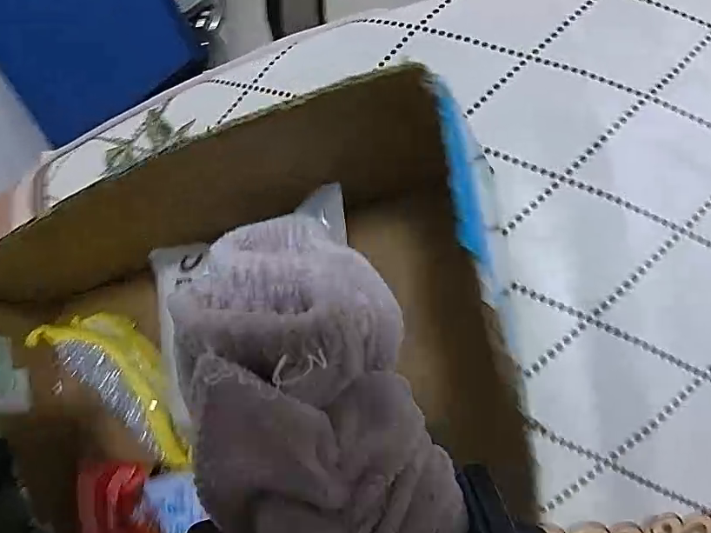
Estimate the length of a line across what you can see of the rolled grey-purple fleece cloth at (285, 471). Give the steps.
Actual size ~ 4.4 cm
Opposite edges: (201, 501), (424, 422)
Size in pixels = sqrt((424 - 201)**2 + (501 - 422)**2) = 237 px
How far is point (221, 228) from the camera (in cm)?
25.0
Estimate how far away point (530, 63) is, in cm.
22.8
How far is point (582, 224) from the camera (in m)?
0.224
